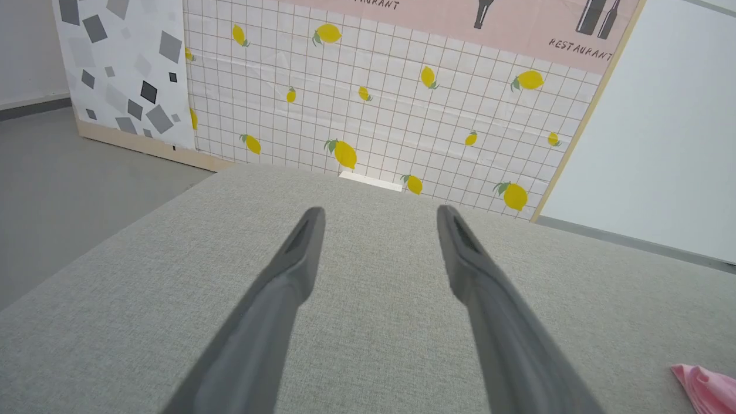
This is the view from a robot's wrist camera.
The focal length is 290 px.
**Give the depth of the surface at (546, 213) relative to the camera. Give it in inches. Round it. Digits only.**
45

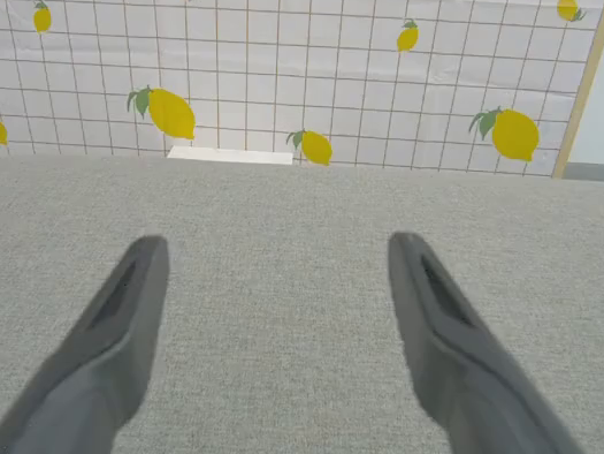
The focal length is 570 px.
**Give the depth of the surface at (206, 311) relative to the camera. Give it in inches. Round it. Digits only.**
12

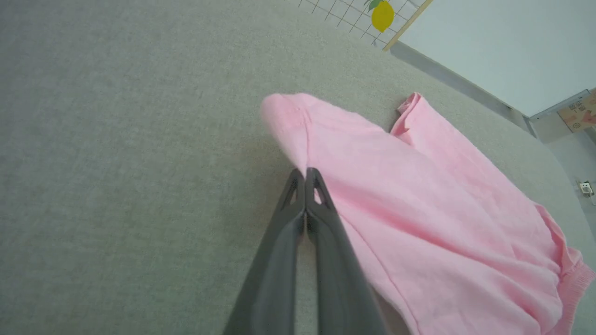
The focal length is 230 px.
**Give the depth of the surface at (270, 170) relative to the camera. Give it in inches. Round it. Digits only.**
7

